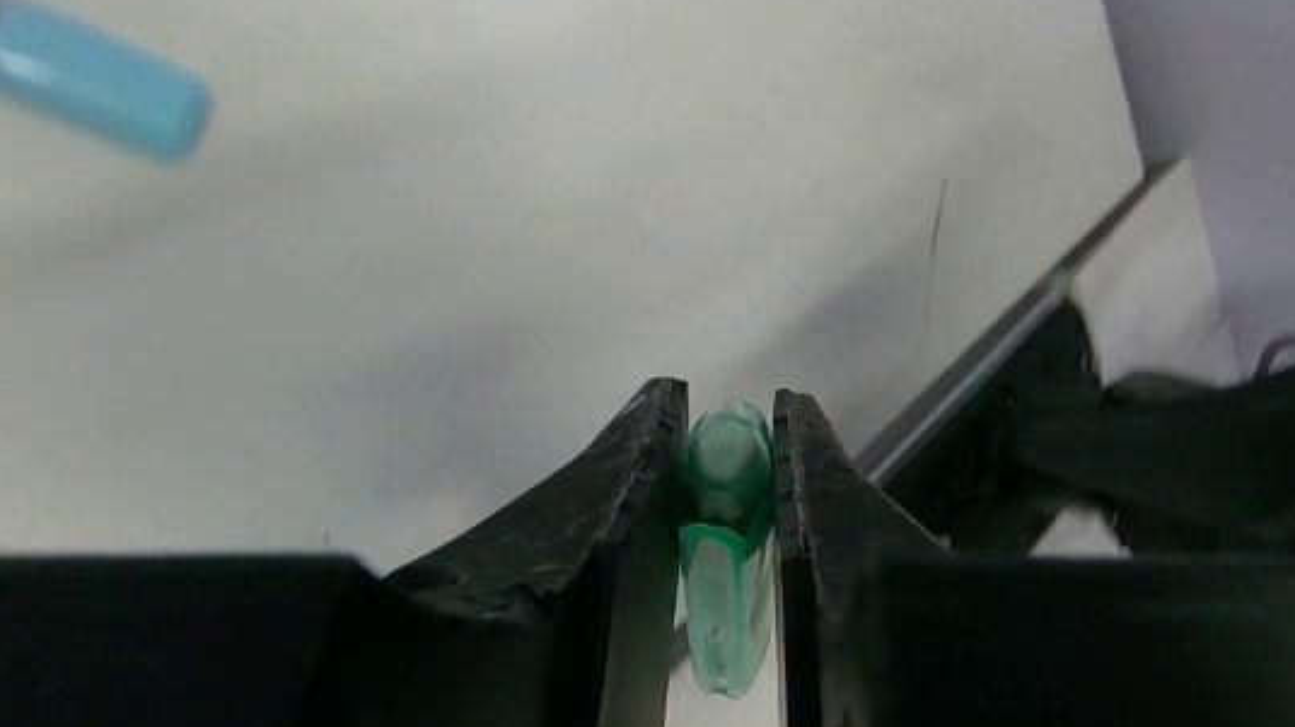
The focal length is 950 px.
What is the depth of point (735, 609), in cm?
13.1
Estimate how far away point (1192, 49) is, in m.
0.626
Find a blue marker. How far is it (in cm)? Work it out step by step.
Position in the image: (71, 71)
Edges: (73, 123), (110, 34)
Apparent span = √((110 − 73)² + (123 − 34)²) = 96 px
Real span ≈ 2.4 cm
Distance = focal length × real span / apparent span = 950 × 2.4 / 96 = 23.8 cm
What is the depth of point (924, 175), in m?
0.476
